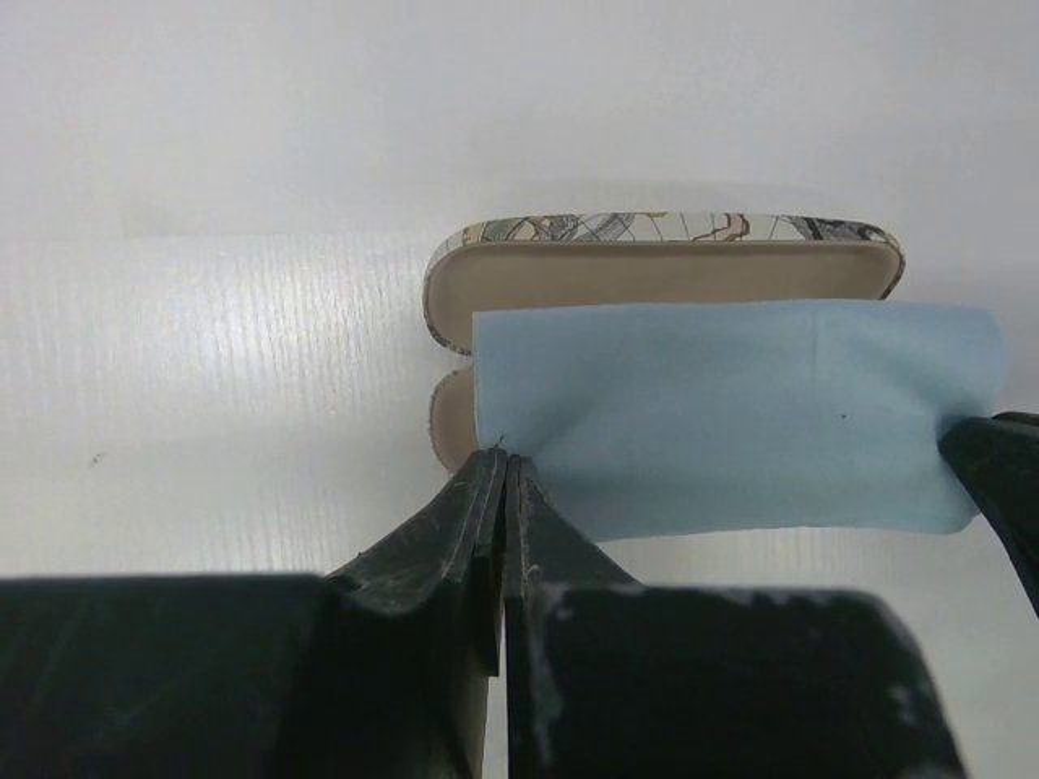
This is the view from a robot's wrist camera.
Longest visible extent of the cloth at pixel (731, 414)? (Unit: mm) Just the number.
131
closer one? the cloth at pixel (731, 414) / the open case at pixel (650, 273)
cloth
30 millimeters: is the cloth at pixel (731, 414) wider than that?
yep
